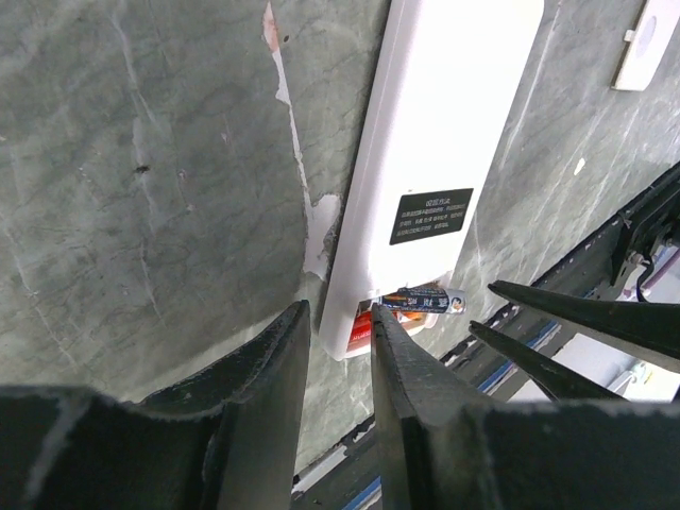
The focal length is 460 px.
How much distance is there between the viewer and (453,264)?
0.18 meters

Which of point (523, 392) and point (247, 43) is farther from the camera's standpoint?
point (523, 392)

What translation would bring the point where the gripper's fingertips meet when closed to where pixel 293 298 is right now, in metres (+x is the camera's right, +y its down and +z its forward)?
(-0.015, -0.004, 0.007)

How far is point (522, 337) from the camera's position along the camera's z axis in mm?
319

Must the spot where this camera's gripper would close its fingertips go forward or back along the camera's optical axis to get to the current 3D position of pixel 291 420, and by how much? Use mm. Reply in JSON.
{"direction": "back", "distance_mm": 37}

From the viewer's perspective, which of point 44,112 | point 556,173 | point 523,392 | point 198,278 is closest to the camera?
point 44,112

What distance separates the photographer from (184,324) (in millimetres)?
134

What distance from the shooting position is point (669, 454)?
3.0 cm

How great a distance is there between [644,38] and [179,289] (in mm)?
243

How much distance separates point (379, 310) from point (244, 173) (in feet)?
0.17

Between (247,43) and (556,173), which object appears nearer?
(247,43)

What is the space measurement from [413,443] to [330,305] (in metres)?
0.12

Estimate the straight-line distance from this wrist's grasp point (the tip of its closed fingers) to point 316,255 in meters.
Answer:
0.02

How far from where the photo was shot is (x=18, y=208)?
3.70 inches

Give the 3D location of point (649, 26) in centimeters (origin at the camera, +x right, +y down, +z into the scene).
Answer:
(15.1, -11.2, 21.6)

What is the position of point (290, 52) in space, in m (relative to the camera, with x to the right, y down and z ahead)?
(-0.012, -0.050, 0.114)

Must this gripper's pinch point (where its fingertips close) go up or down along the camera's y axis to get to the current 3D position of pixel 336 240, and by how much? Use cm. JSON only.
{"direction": "up", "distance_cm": 2.3}

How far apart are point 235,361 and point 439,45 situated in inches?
3.71

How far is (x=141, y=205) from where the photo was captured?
0.11 m

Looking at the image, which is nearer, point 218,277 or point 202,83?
point 202,83

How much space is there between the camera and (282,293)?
5.98 inches

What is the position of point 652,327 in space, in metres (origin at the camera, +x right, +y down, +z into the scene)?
(0.093, 0.022, 0.131)

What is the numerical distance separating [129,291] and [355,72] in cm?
8.4

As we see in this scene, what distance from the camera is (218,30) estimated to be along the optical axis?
0.332 feet

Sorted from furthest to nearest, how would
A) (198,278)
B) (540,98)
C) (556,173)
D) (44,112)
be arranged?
(556,173) → (540,98) → (198,278) → (44,112)

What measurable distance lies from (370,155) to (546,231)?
0.17 m

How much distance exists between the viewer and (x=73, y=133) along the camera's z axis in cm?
9.4
